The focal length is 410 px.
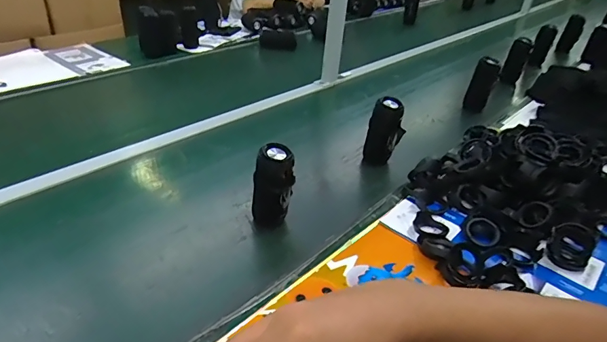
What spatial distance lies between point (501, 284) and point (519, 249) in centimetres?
10.7

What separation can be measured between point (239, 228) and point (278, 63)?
1336 mm

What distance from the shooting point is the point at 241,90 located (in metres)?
1.837

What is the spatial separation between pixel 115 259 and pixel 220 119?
21.72 inches

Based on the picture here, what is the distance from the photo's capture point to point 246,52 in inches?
71.82

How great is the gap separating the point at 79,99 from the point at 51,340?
1.100m

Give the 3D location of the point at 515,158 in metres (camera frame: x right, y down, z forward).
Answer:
(0.418, -0.025, 0.858)

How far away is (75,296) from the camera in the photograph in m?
0.594

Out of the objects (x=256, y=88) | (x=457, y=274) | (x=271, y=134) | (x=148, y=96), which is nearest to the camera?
(x=457, y=274)

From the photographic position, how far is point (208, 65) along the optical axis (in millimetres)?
1672

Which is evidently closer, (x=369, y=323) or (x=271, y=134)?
(x=369, y=323)

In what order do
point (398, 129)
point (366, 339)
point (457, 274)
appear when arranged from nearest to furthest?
point (366, 339) < point (457, 274) < point (398, 129)

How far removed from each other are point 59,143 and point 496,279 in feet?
4.661

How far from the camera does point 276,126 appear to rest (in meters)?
1.380

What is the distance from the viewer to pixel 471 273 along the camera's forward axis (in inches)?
26.64

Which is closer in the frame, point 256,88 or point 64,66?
point 64,66

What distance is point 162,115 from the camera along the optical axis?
1.610 m

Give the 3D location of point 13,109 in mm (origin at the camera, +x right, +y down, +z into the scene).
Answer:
(-932, -198, 1275)

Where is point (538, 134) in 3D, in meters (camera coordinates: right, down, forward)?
(0.464, -0.072, 0.868)

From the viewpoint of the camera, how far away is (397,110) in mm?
931

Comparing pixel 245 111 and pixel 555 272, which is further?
pixel 245 111

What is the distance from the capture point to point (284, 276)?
0.655 m

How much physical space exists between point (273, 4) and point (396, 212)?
1.675m
